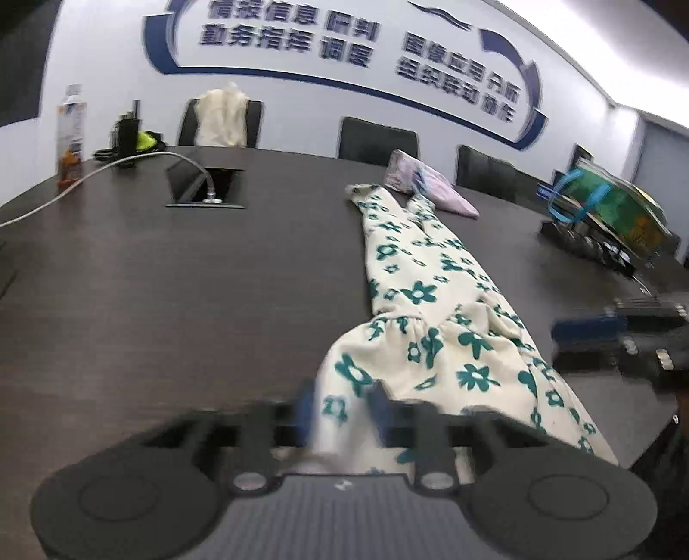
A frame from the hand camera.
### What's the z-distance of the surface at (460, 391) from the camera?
Around 16.7 centimeters

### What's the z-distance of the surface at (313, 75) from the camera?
Around 207.5 centimeters

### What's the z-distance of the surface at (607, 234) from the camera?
Around 66.3 centimeters

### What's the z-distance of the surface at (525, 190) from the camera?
Around 271.4 centimeters

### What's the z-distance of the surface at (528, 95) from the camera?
Around 244.0 centimeters

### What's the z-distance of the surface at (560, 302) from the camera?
Around 40.0 centimeters

